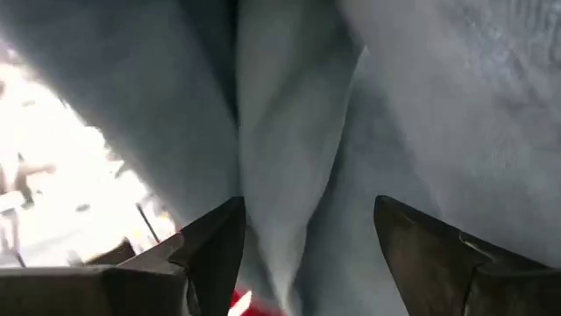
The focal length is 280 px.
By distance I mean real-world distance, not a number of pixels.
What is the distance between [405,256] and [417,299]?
0.012 meters

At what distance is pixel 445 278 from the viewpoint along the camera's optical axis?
0.066 meters

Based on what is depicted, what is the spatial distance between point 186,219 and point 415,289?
0.324 ft

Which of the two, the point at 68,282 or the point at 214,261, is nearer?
the point at 68,282

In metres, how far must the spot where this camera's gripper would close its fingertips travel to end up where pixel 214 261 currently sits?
0.047

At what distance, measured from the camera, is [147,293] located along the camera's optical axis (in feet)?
0.146

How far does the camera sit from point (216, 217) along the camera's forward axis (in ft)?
0.281

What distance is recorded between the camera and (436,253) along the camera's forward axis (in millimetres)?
69

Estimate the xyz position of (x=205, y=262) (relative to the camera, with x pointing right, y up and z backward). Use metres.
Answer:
(-0.019, -0.024, -0.067)

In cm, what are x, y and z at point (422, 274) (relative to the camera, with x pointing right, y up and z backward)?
(3.7, -3.0, -7.5)

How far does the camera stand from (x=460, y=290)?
61 mm

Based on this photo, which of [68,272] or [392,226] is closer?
[68,272]

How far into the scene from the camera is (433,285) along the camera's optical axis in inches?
2.77

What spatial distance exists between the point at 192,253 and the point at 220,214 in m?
0.024

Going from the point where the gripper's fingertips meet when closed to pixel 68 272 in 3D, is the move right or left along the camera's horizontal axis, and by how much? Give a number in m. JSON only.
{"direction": "left", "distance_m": 0.037}

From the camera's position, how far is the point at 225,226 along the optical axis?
0.081 metres

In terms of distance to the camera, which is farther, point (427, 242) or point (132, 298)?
point (427, 242)

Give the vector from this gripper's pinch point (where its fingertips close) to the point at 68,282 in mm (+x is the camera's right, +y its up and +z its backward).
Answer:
(-37, 4, 74)

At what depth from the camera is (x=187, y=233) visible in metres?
0.074

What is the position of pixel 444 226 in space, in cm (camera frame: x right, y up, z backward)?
(4.4, -1.8, -7.7)

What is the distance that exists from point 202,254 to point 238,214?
0.030m

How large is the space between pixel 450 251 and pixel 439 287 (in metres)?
0.010

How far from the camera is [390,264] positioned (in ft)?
0.303
